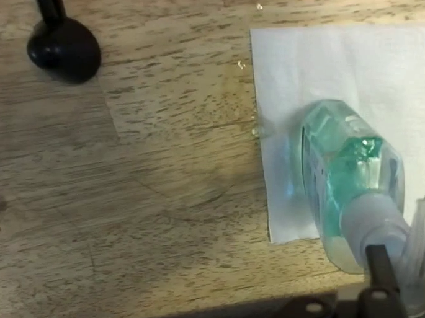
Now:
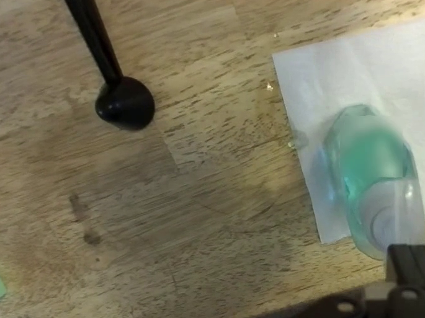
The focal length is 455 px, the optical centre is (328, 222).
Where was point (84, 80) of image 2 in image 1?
[14, 11]
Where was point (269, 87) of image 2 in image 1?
[240, 65]
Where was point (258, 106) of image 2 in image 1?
[225, 83]
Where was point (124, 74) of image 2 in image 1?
[68, 14]
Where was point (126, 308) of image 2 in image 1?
[27, 289]
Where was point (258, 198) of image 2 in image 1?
[207, 185]
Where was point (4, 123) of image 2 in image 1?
out of view
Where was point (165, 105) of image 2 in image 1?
[114, 61]
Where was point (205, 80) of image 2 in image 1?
[168, 42]
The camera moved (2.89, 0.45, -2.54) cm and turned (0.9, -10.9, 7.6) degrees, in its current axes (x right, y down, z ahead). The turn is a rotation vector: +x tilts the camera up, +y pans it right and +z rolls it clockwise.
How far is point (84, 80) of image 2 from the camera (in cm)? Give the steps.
Same point in image 1: (14, 11)
Lens distortion: small
With the camera's turn undone = (14, 11) rotated by (-0.9, 10.9, -7.6) degrees = (109, 74)
Shift in x = 109 - 84 = 25 px
Pixels from centre = 109 - 328 = -219 px
Depth = (focal length × move right - pixels from centre × move ahead) / shift = (455 × 2.89 - (-219) × (-2.54)) / 25 = (1314.95 - 556.26) / 25 = 758.69 / 25 = 30.3 cm
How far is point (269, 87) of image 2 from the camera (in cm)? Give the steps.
Same point in image 1: (240, 65)
Lens distortion: small
With the camera's turn undone = (240, 65) rotated by (-0.9, 10.9, -7.6) degrees = (309, 83)
Shift in x = 309 - 269 = 40 px
Pixels from centre = 309 - 328 = -19 px
Depth = (focal length × move right - pixels from centre × move ahead) / shift = (455 × 2.89 - (-19) × (-2.54)) / 40 = (1314.95 - 48.26) / 40 = 1266.69 / 40 = 31.7 cm
